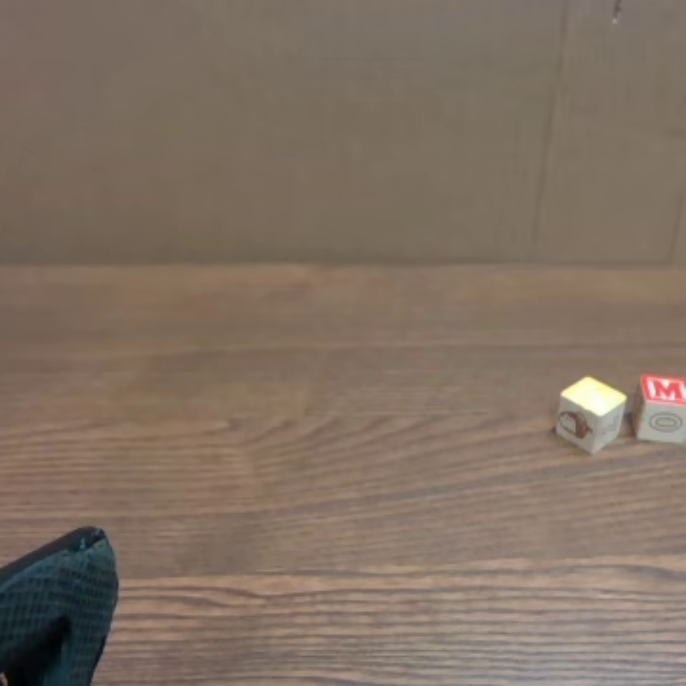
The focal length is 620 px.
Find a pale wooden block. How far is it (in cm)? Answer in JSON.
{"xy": [589, 403], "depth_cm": 37.1}
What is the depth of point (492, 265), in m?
0.625
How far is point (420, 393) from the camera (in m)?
0.427
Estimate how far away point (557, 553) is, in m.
0.311
